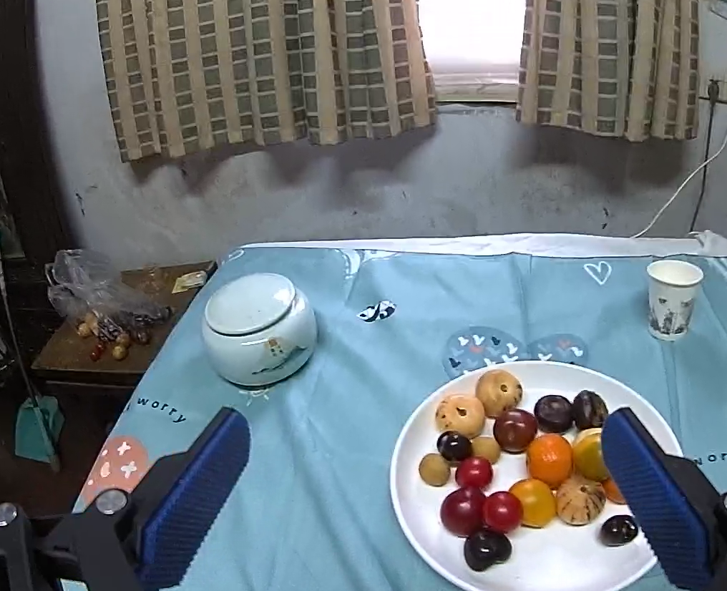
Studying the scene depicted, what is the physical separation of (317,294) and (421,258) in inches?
6.45

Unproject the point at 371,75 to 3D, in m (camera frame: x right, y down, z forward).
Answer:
(0.005, -0.475, 0.870)

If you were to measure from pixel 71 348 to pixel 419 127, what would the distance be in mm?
1101

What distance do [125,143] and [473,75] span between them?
94.9 centimetres

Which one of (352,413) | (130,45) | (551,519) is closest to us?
(551,519)

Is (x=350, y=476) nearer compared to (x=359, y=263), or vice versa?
(x=350, y=476)

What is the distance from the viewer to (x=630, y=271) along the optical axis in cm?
54.6

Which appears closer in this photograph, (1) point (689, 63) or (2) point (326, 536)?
(2) point (326, 536)

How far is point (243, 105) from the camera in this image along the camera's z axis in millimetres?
1016

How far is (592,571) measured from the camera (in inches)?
9.93

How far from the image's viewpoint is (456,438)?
35.6 centimetres

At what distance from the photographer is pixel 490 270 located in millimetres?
599

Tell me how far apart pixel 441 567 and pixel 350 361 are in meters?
0.27

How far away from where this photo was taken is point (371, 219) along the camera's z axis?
1.19 m

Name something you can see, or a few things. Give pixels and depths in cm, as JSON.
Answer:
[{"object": "paper cup", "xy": [672, 300], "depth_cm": 41.0}, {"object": "bag", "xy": [109, 325], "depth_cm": 102.2}, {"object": "white plate", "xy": [539, 576], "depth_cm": 26.3}, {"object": "pale lidded ceramic jar", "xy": [260, 329], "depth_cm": 44.9}]

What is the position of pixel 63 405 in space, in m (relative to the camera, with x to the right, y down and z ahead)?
(-1.138, 0.407, 1.328)

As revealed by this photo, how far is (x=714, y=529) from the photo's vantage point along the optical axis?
53 millimetres

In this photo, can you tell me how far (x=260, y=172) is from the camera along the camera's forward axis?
1.15 meters
